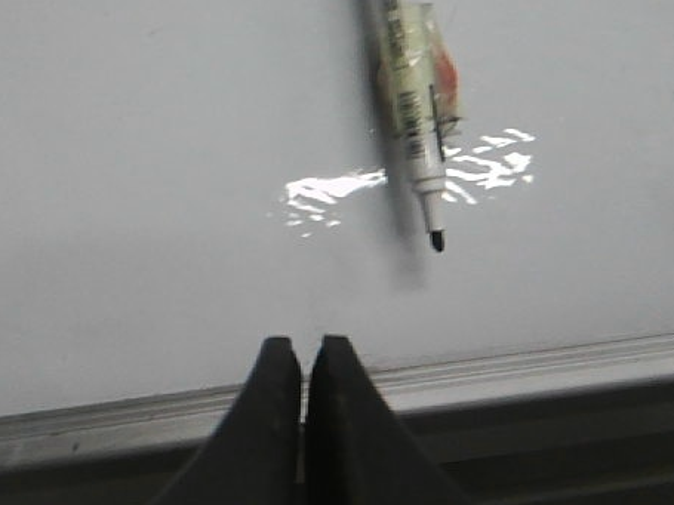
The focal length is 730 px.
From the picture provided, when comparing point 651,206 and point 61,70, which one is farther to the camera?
point 651,206

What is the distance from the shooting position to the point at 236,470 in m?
0.079

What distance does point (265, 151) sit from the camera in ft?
0.879

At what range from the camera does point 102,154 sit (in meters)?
0.260

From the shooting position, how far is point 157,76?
0.261 m

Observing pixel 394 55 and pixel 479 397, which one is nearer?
pixel 394 55

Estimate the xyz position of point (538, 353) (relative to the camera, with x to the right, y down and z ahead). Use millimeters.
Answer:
(76, 37, 285)

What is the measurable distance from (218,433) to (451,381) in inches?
8.00

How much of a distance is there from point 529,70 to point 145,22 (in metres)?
0.146

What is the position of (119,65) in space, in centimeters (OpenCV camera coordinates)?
(-8.0, -6.8, 26.0)

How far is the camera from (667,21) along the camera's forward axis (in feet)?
0.935

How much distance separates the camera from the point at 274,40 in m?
0.266

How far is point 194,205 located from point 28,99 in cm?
7.0

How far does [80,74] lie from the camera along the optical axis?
0.258 meters

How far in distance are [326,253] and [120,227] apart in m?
0.076

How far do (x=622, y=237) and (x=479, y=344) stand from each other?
6.9cm

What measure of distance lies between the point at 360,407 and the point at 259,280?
18.1cm

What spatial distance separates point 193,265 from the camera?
26.6 centimetres

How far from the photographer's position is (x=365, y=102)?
272 millimetres

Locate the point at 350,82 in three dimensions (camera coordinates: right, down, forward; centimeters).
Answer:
(0.5, -6.4, 27.1)
